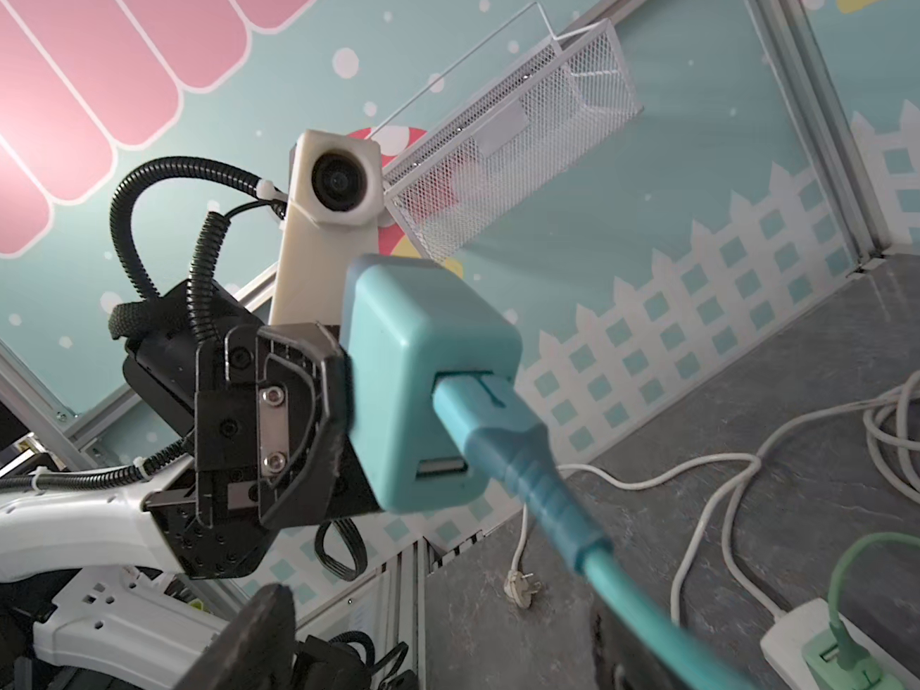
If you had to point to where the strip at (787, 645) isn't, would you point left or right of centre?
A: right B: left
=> B: left
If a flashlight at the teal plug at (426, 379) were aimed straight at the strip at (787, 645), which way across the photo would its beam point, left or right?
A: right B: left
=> A: right
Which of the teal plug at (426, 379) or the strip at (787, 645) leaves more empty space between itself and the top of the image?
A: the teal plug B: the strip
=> B: the strip
